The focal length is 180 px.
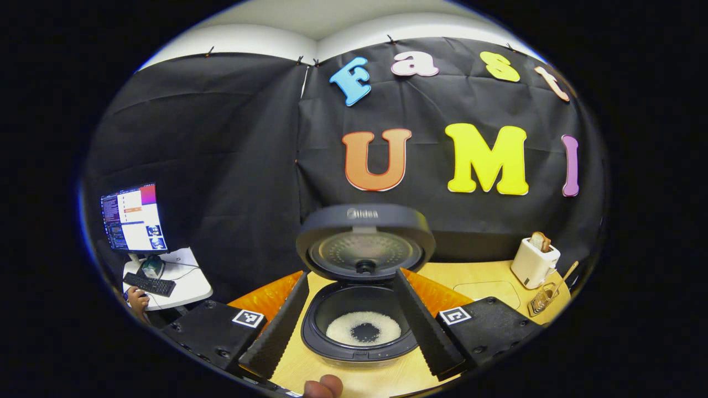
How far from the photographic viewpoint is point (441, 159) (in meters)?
0.574

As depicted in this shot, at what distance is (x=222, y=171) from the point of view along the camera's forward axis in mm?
638

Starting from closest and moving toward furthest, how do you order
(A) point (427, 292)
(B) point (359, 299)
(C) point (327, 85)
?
1. (A) point (427, 292)
2. (B) point (359, 299)
3. (C) point (327, 85)

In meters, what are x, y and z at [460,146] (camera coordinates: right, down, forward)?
(0.387, -0.225, 0.516)

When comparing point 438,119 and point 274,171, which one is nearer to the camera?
point 438,119

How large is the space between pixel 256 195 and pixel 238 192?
0.328ft

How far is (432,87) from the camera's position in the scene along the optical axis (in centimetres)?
51.0

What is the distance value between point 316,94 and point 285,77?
0.252 m

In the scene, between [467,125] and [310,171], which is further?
[310,171]

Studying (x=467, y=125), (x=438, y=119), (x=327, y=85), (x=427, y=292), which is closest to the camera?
(x=427, y=292)

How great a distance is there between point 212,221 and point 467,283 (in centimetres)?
110.5

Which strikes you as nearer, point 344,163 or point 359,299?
point 359,299

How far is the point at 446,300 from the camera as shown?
82 millimetres

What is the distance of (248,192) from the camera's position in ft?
2.436

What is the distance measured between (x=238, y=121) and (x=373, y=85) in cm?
67.8

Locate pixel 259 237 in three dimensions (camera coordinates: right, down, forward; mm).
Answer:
(-484, 212, 797)

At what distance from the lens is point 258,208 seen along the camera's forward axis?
785mm

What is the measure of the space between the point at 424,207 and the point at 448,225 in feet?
0.418

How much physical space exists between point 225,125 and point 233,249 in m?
0.694

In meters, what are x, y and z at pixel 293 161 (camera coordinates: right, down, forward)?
(-0.320, -0.246, 0.885)

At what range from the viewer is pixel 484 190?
49.7 cm

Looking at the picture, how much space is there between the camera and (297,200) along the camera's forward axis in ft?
3.031

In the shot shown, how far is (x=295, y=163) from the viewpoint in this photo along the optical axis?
0.894 metres
